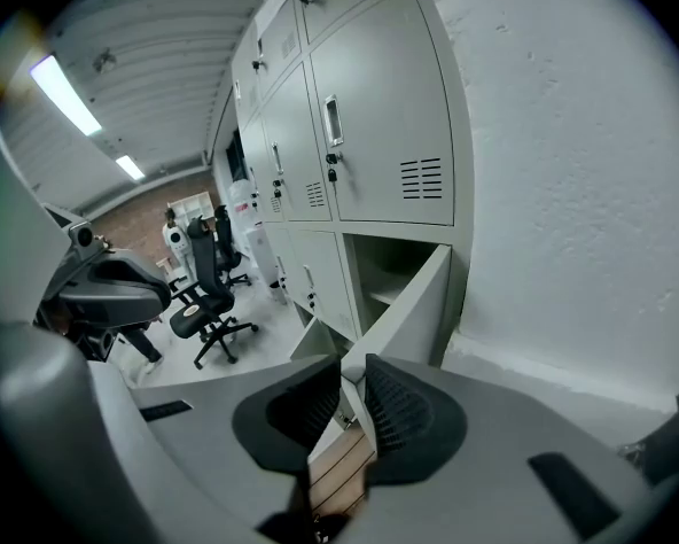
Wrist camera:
1. How far is point (200, 325) from me, looking through this camera? No need to be exact.
116 cm.
2. closest to cam between point (405, 127) and point (499, 214)?
Point (499, 214).
3. Of point (294, 372) and point (388, 157), which sits deeper in the scene?
Point (388, 157).
4. Guess how far point (237, 200) is from the lens. No need to be exact.
169 cm.
5. Say the depth of point (281, 301). No need to be exact.
200 cm.
